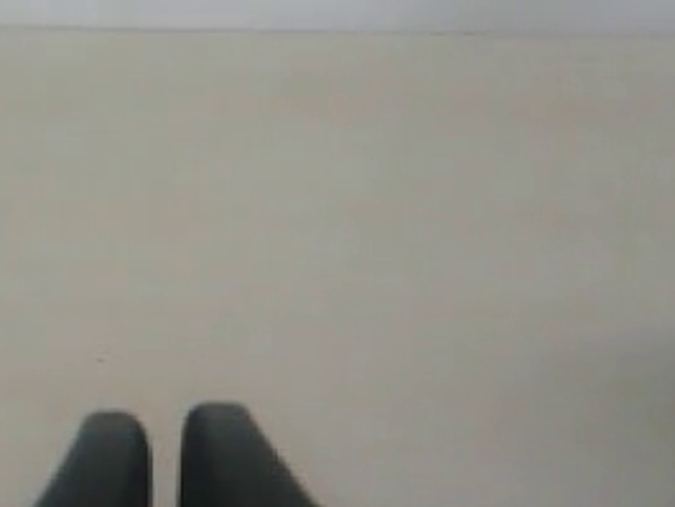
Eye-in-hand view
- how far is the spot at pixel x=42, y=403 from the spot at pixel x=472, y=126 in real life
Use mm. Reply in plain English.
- In the real scene, the spot at pixel x=472, y=126 and the spot at pixel x=42, y=403 are separated by 277 millimeters, point to point.
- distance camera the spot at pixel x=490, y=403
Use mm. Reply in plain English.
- The spot at pixel x=490, y=403 appears at a camera distance of 432 millimeters.
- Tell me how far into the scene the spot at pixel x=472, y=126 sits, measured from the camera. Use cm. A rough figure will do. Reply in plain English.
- Seen from the camera, the spot at pixel x=472, y=126 lies at a depth of 60 centimeters.
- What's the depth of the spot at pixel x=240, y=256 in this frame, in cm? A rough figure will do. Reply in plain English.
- The spot at pixel x=240, y=256 has a depth from the camera of 49 centimeters.
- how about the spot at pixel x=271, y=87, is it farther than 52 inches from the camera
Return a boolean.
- false
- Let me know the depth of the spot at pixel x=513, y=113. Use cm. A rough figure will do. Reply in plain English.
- The z-distance from the camera to the spot at pixel x=513, y=113 is 62 centimeters.
